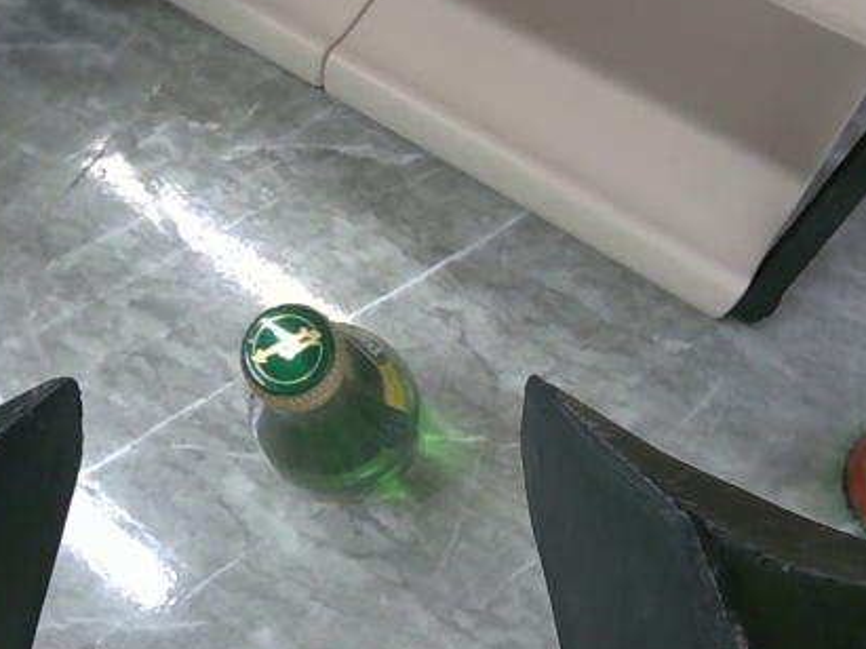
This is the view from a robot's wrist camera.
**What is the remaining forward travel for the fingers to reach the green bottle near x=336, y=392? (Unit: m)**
0.05 m

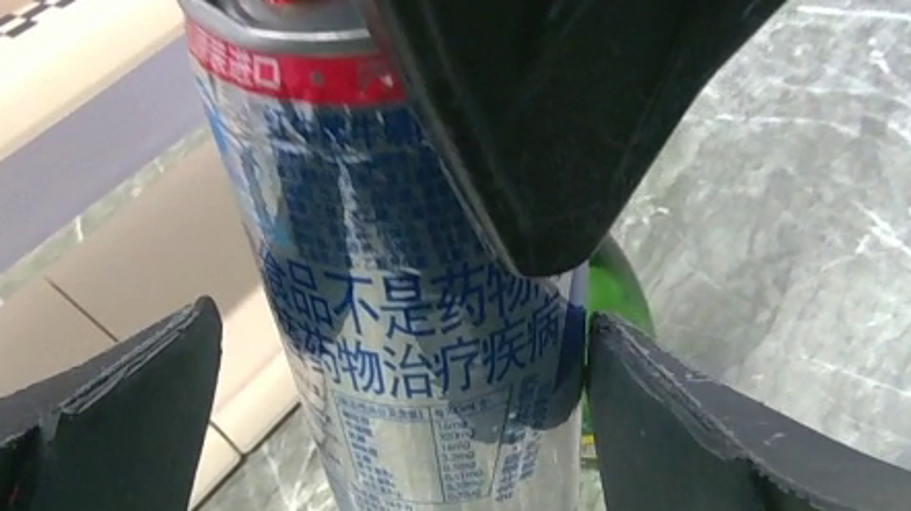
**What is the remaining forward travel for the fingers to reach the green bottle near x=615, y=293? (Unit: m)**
0.10 m

